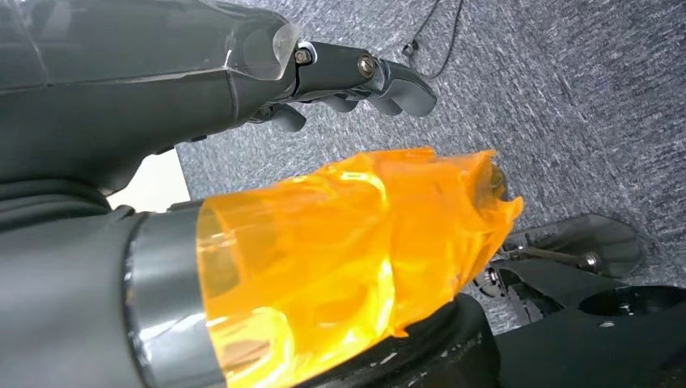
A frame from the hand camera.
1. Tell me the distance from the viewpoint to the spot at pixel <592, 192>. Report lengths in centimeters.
Approximately 48.1 cm.
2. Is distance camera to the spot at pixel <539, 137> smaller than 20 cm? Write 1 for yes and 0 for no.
0
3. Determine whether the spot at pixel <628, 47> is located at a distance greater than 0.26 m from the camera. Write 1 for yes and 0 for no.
1
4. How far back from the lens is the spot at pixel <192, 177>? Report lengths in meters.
Approximately 1.105 m.
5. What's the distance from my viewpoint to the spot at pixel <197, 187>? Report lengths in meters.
Approximately 1.096 m.
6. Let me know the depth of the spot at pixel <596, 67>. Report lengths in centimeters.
Approximately 46.0 cm.
